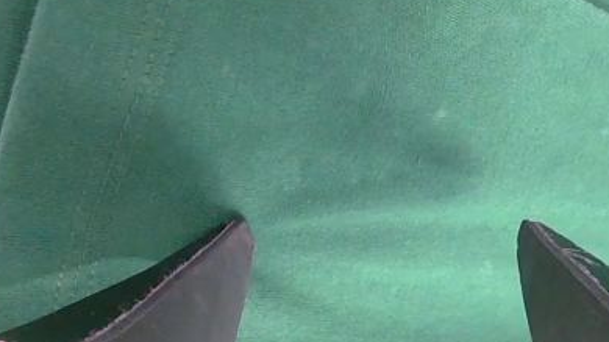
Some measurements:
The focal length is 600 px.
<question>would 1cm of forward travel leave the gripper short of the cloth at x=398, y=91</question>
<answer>yes</answer>
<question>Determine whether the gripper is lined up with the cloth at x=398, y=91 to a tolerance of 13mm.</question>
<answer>no</answer>
